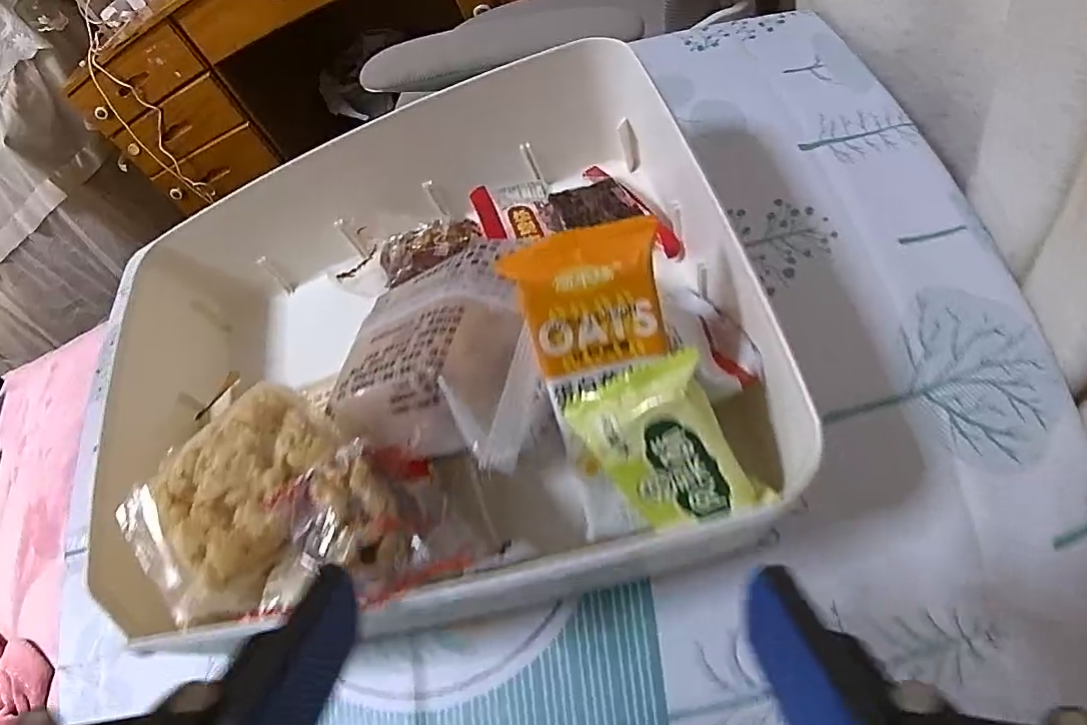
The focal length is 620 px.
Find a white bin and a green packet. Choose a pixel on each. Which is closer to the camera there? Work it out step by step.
White bin: at (235, 290), depth ≈ 36.9 cm
Green packet: at (652, 430), depth ≈ 19.6 cm
Comparison: 19.6 < 36.9
Closer to the camera: green packet
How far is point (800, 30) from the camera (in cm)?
36.2
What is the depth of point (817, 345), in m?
0.27
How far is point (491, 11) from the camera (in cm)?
83.7
